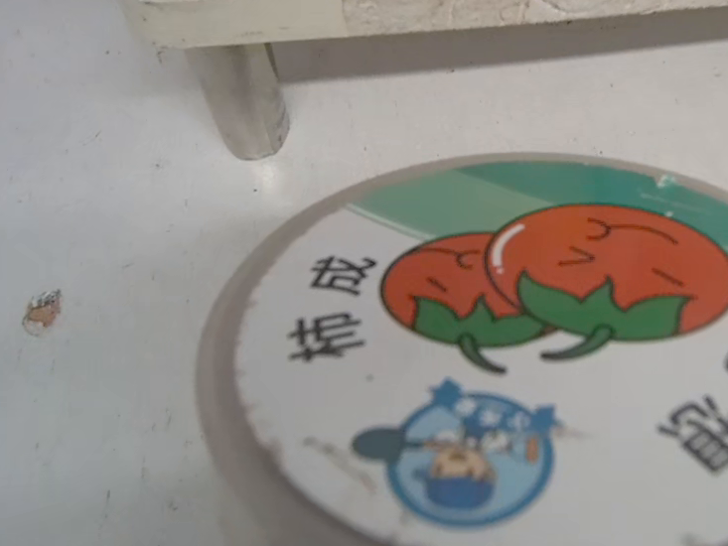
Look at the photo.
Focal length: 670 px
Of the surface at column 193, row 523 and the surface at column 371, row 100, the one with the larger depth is the surface at column 371, row 100.
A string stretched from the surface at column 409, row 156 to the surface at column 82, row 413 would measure 4 in.
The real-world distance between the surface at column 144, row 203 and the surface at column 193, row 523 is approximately 4 in.
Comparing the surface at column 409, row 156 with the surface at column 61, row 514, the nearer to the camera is the surface at column 61, row 514.
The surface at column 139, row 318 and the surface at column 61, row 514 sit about 2 in from each other.
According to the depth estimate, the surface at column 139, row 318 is 8 in from the camera.
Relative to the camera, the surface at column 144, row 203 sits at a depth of 9 in.
